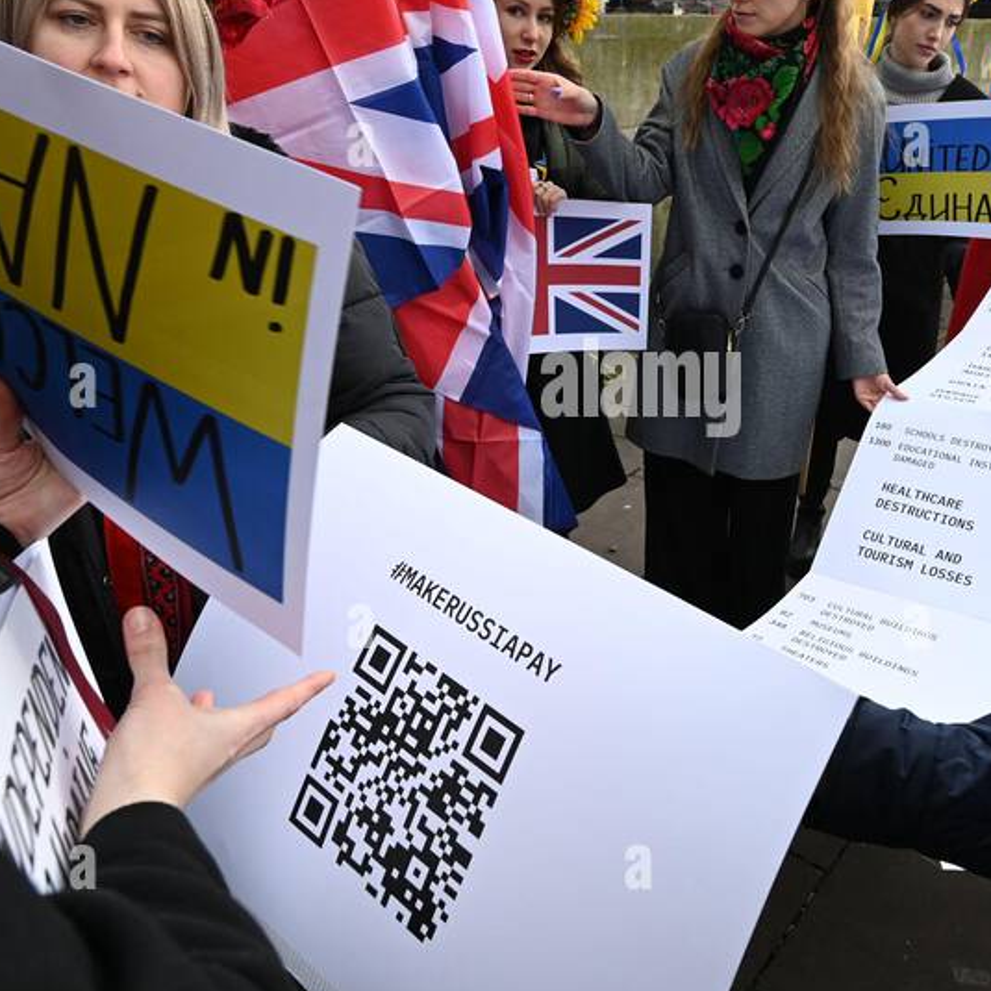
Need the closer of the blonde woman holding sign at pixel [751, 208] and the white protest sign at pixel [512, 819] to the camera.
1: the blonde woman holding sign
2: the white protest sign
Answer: 2
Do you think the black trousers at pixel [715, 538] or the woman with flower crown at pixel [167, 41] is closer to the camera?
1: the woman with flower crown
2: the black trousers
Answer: 1
